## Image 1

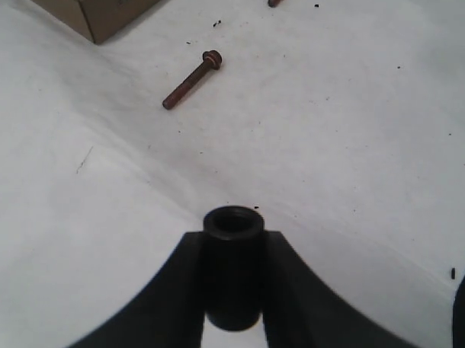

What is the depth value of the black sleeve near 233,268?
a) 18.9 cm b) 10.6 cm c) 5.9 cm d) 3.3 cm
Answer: b) 10.6 cm
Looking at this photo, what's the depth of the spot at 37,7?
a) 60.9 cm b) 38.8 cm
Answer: b) 38.8 cm
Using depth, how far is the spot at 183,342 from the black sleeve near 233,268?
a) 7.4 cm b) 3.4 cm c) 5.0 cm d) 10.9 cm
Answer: b) 3.4 cm
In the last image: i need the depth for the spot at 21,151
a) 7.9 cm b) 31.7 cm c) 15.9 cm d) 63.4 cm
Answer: b) 31.7 cm
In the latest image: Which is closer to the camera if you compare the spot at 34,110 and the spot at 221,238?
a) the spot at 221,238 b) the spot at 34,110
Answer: a) the spot at 221,238
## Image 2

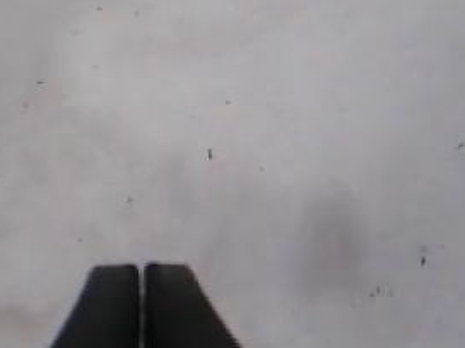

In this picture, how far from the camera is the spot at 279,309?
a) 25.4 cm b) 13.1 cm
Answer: a) 25.4 cm
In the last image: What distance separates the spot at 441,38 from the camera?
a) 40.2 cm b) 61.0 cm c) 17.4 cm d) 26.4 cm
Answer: d) 26.4 cm
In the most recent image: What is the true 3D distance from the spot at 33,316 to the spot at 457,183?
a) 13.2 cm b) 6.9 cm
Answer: a) 13.2 cm
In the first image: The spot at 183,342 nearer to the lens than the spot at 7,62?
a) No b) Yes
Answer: b) Yes
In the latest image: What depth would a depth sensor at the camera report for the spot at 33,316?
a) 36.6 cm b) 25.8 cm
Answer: b) 25.8 cm
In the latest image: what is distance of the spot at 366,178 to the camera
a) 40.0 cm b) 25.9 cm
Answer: b) 25.9 cm
